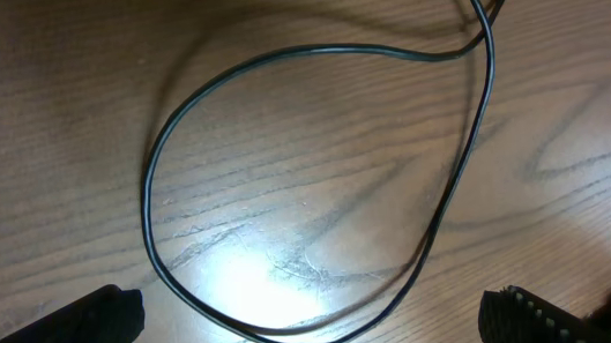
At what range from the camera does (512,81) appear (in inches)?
10.33

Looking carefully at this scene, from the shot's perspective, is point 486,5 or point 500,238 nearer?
point 486,5

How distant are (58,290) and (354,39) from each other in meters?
0.208

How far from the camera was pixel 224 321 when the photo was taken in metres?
0.219

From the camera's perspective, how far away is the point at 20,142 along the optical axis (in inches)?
6.93

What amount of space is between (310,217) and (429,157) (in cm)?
9.0

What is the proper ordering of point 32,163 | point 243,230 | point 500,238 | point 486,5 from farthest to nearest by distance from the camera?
point 500,238 → point 486,5 → point 243,230 → point 32,163

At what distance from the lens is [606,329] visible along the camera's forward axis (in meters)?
0.320

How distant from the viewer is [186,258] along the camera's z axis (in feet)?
0.681

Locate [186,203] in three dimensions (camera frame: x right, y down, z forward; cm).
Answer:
(-6.4, 1.8, 20.4)

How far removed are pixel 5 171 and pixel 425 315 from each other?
0.265 meters

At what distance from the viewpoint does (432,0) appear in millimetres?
234

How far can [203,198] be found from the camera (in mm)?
206

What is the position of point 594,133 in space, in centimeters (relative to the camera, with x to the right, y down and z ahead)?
(23.3, -3.1, 29.6)

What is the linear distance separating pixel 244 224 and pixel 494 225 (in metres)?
0.187

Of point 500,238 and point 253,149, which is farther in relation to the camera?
point 500,238

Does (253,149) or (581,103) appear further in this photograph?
(581,103)

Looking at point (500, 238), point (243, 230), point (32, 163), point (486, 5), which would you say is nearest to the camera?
point (32, 163)

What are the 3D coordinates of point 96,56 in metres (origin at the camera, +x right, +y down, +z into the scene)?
(-0.100, -0.055, 0.181)

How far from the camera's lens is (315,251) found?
0.760 ft

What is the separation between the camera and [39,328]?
0.070m

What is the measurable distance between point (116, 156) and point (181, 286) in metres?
0.079

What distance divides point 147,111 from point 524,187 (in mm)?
265
